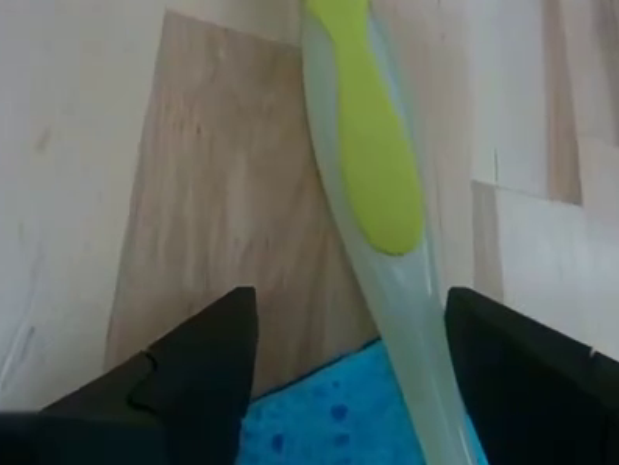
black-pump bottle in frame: N
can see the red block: N
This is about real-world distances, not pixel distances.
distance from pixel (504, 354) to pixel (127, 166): 7.6 cm
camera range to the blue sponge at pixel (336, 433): 9.8 cm
